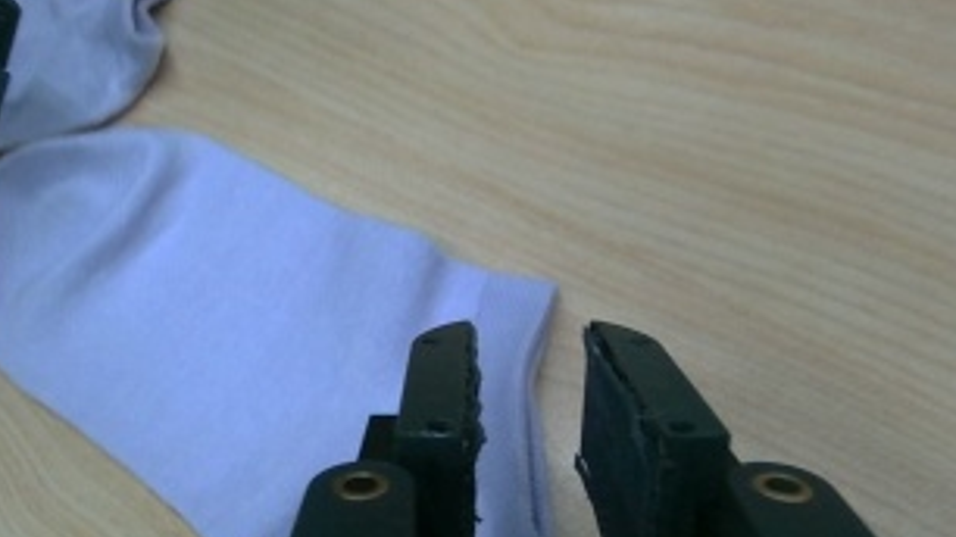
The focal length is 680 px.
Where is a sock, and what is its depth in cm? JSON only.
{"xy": [201, 310], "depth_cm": 17.2}
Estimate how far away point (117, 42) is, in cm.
21.9
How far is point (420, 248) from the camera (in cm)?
16.6
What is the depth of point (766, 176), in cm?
16.7
